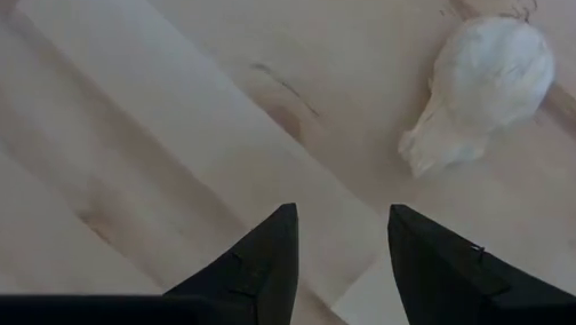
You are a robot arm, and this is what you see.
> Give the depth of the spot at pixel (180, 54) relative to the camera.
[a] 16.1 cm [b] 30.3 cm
a
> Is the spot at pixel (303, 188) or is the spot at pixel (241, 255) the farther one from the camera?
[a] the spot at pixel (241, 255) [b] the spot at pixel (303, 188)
b
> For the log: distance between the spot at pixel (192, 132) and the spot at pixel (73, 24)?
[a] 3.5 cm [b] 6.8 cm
b
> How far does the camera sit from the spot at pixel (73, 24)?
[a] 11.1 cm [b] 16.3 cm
b
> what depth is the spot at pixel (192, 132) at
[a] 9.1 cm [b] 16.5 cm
b
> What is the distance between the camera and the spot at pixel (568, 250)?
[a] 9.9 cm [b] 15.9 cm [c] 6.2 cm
b
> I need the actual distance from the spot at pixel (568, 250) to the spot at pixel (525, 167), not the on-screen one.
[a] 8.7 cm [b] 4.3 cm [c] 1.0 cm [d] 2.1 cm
b
